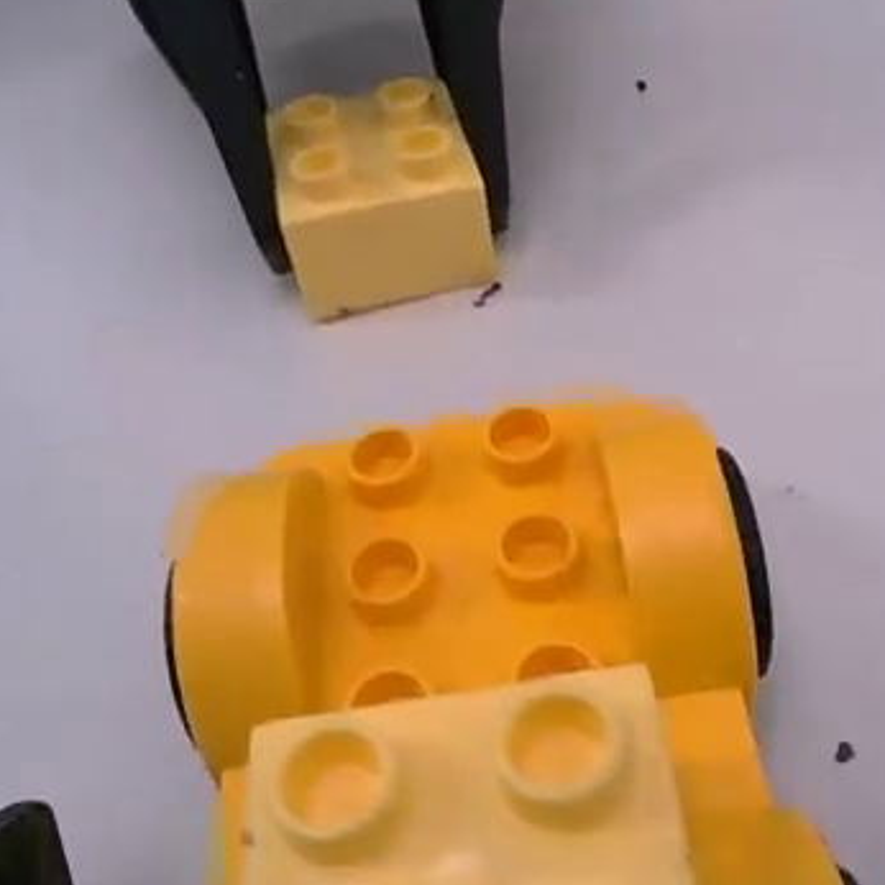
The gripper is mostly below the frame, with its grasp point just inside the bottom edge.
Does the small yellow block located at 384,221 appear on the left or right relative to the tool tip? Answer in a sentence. In this image, the small yellow block located at 384,221 sits on the gripper's left.
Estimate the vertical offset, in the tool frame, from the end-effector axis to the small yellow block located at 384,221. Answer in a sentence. The gripper-frame vertical offset from the gripper line to the small yellow block located at 384,221 comes out to 4.2 cm up.
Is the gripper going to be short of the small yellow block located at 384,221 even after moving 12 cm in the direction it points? Nope
